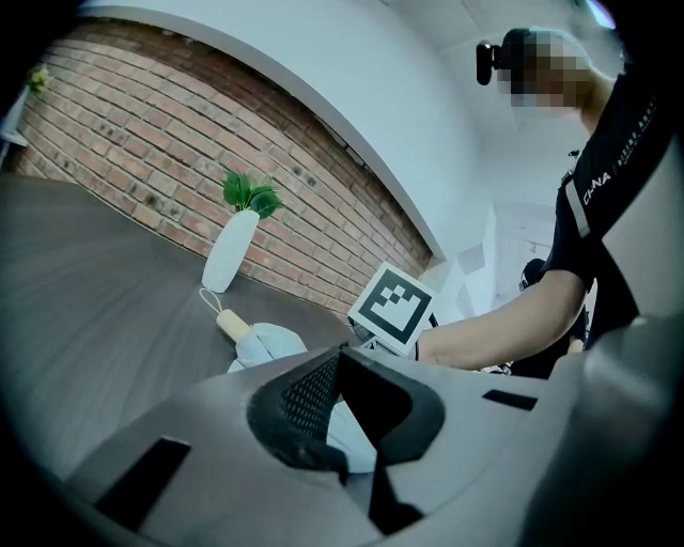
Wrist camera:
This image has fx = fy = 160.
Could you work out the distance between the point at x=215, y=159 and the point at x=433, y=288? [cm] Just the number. 142.3
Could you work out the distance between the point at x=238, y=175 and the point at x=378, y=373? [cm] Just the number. 41.9
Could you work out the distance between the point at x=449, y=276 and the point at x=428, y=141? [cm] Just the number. 92.3
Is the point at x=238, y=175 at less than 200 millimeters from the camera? Nope
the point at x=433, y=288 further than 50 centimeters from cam Yep
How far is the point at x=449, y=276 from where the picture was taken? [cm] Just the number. 108.0
